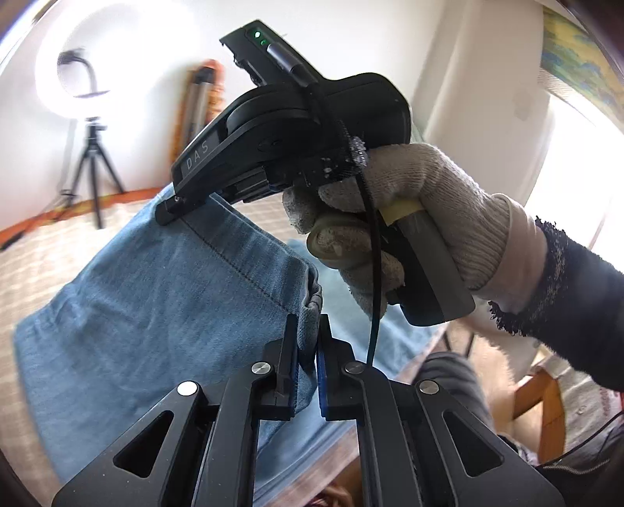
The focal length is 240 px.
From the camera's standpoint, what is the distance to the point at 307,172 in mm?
92

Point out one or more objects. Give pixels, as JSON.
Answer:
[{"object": "beige checked bed cover", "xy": [23, 254]}]

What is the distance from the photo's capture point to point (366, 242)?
11.5 cm

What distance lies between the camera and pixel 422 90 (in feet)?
3.138

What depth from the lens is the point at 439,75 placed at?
2.880 feet

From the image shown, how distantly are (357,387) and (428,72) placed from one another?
1493 mm

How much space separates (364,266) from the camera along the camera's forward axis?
0.120m

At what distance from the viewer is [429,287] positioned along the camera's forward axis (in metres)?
0.115

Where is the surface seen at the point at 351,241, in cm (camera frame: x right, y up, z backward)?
(2.1, 0.9, -11.4)

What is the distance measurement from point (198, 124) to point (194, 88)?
8.6 centimetres

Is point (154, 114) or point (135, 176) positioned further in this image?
point (135, 176)

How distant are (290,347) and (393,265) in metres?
0.063

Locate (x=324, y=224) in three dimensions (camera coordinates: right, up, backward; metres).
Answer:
(0.008, 0.017, -0.118)

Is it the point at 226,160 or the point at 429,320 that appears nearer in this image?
the point at 226,160

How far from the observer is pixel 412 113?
3.404 feet

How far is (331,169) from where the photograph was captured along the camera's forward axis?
8.8cm

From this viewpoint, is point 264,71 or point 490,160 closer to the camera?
point 264,71

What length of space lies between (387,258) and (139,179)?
57.2cm
